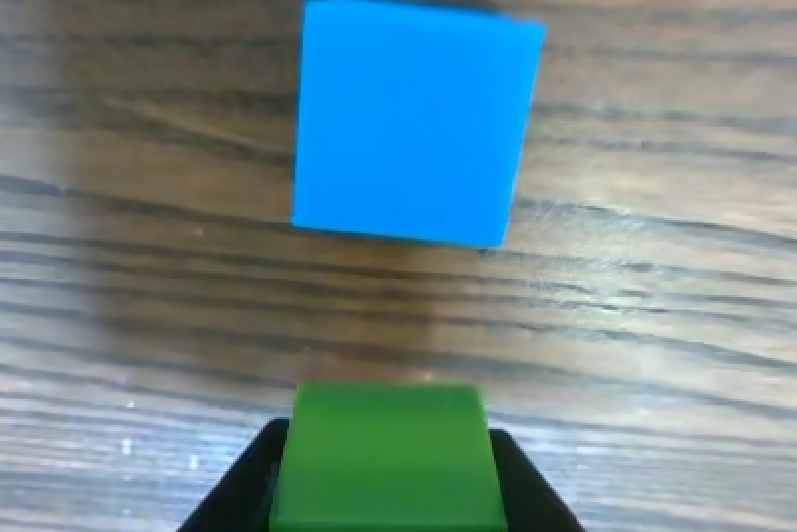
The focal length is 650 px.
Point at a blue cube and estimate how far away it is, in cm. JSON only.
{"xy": [416, 70], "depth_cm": 7.3}
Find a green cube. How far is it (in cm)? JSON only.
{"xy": [390, 519], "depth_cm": 7.2}
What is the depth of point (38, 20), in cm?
9.3
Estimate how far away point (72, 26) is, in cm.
9.4
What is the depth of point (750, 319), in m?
0.11
